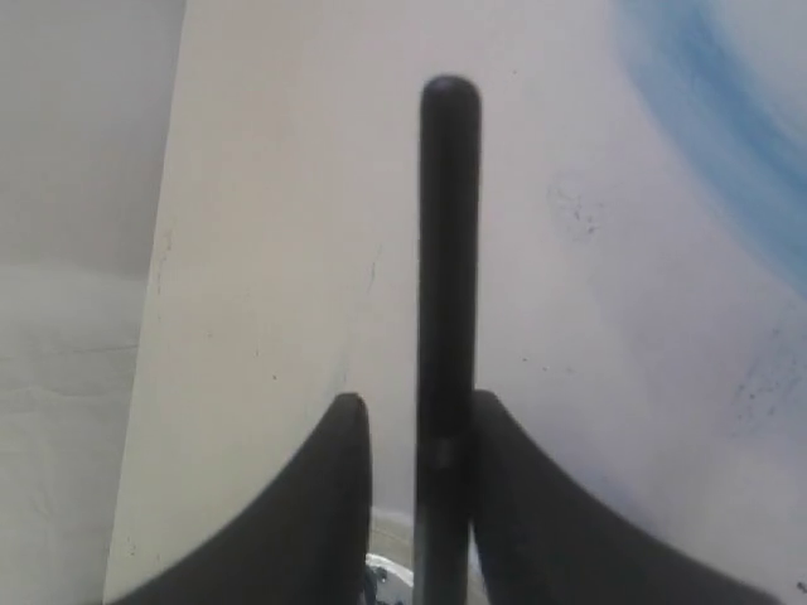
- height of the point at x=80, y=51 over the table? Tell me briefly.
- Its height is 4.5 cm.
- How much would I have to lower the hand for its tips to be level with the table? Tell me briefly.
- The tips are 4.7 cm up.
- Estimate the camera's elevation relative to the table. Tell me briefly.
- It's 11.3 cm up.
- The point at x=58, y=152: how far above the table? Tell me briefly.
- Its height is 5.7 cm.
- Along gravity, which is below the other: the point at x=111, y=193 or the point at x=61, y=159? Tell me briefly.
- It's the point at x=111, y=193.
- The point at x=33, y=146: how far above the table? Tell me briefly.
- It's 7.4 cm up.
